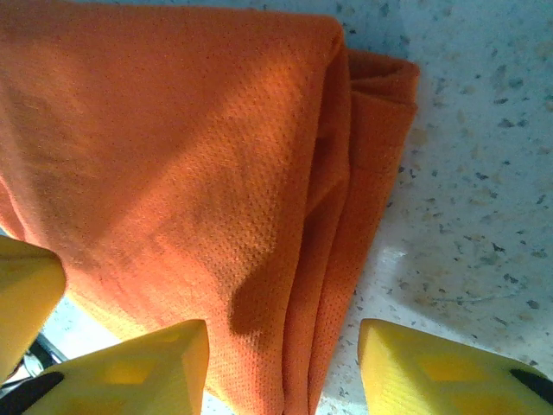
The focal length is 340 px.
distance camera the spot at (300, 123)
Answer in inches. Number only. 2.7
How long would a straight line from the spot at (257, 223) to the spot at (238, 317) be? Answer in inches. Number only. 1.2
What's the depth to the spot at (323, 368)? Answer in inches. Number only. 4.4
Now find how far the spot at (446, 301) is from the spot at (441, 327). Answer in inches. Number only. 0.4
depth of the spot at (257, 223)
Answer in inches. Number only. 3.2
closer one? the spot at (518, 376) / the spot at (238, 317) spot at (518, 376)
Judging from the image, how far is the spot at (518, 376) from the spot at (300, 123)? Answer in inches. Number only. 2.4
